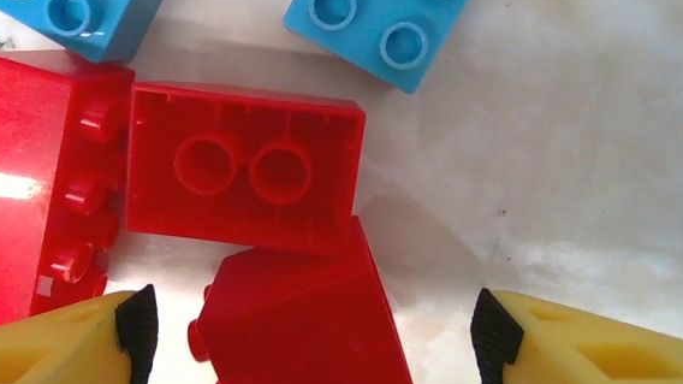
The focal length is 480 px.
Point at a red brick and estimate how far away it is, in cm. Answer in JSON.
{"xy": [310, 335], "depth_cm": 9.4}
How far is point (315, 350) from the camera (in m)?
0.09
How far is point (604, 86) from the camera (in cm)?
11.8
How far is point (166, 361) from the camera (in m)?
0.13
